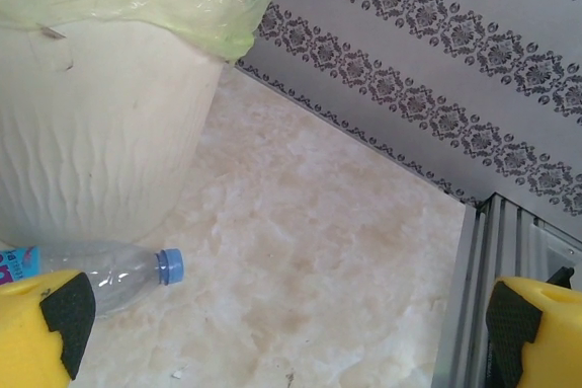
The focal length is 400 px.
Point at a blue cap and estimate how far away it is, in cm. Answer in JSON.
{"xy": [170, 260], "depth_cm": 36.1}
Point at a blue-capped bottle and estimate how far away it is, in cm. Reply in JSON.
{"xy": [123, 272], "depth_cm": 37.4}
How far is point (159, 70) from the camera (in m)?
0.256
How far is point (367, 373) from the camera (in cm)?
38.8
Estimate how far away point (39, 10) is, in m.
0.195
